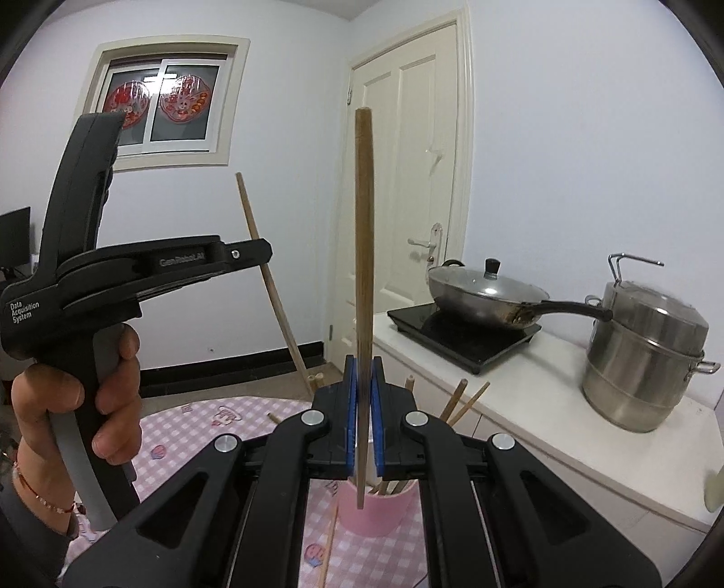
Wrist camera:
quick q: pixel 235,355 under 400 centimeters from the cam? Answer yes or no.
yes
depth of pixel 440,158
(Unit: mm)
about 988 millimeters
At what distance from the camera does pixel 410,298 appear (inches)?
about 48.3 inches
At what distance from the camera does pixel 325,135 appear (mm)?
about 1535 millimeters
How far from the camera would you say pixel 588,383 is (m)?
about 0.390 meters
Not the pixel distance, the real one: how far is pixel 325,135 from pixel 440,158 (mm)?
about 890 millimeters
